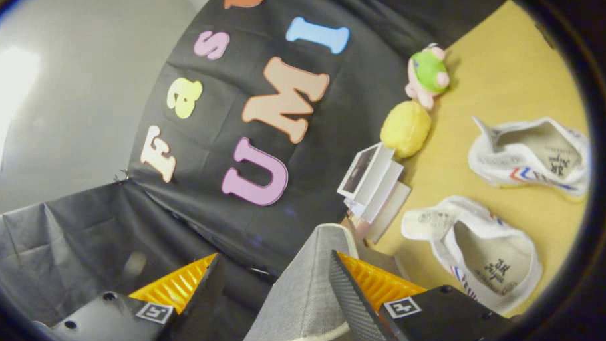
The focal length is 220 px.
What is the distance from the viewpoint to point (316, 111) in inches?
35.51

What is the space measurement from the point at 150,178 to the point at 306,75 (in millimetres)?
1099

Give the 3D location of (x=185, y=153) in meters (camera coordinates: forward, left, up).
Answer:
(1.005, 0.603, 0.101)

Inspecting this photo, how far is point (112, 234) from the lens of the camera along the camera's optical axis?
28.76 inches

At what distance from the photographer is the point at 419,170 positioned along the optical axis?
495 millimetres

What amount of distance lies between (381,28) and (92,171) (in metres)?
1.983

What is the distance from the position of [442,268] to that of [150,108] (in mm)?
1442

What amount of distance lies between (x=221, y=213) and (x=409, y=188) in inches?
34.19

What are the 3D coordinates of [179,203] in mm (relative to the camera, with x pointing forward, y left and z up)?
(1029, 662, -208)

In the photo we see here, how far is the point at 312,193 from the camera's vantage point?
38.11 inches

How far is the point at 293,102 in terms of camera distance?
90.1 cm

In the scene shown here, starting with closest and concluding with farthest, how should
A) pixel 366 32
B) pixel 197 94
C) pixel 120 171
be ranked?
pixel 366 32, pixel 197 94, pixel 120 171

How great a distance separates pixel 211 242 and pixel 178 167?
1.610 feet

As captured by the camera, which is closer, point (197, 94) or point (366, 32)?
point (366, 32)

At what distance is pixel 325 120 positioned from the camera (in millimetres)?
911

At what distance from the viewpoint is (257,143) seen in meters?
0.949

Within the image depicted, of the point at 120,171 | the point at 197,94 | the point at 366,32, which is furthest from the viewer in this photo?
the point at 120,171

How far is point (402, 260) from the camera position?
0.356m

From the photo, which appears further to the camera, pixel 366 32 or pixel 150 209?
pixel 150 209

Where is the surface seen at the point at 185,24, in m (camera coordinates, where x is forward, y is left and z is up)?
(1.009, 0.773, 1.188)

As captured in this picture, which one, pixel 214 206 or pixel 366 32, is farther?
pixel 214 206

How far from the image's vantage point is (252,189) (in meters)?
0.984

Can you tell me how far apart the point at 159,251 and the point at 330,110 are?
1088 millimetres
